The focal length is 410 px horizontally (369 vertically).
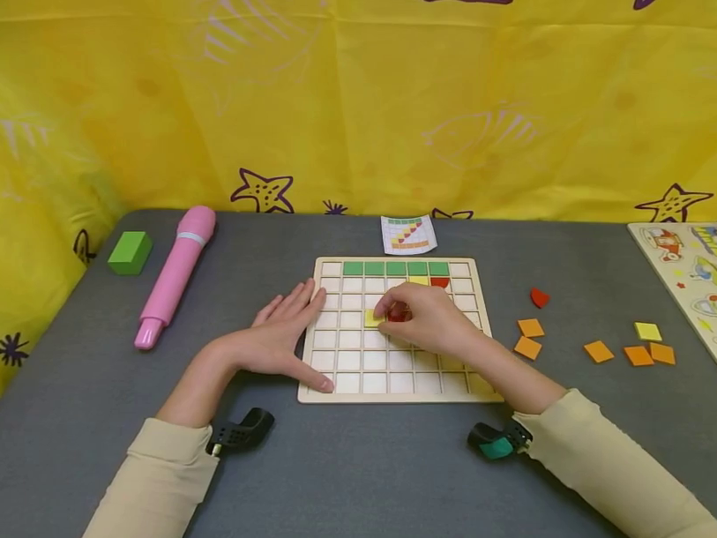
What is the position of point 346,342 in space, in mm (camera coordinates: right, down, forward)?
(-14, 97, 493)

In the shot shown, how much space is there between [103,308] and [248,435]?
28.2cm

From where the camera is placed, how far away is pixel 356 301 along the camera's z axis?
1.744 ft

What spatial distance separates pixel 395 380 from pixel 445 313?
0.108 metres

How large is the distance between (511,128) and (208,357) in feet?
1.487

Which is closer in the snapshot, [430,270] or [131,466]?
[131,466]

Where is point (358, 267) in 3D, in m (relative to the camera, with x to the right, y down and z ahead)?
(0.000, -0.003, 0.570)

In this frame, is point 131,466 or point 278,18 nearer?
point 131,466

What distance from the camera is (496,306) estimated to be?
52.5 centimetres

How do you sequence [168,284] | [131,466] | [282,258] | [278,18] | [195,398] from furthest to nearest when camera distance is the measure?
[282,258], [168,284], [278,18], [195,398], [131,466]

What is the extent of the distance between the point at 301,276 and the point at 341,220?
13.1 cm

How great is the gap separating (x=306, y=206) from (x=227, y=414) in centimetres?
35.0

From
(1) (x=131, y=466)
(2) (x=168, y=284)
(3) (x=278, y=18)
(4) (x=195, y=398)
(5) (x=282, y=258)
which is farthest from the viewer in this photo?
(5) (x=282, y=258)

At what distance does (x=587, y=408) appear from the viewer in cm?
35.5

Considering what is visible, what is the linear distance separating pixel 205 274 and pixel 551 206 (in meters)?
0.523

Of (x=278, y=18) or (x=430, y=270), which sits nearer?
(x=278, y=18)

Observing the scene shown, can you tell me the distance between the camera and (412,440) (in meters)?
0.419

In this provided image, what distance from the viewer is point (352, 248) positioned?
1.945ft

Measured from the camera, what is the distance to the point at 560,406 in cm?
35.0

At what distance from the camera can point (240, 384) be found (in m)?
0.454

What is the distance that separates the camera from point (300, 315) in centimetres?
49.7

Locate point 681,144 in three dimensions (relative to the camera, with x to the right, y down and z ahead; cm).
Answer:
(43.8, -18.8, 52.4)

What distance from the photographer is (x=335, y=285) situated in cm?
55.1
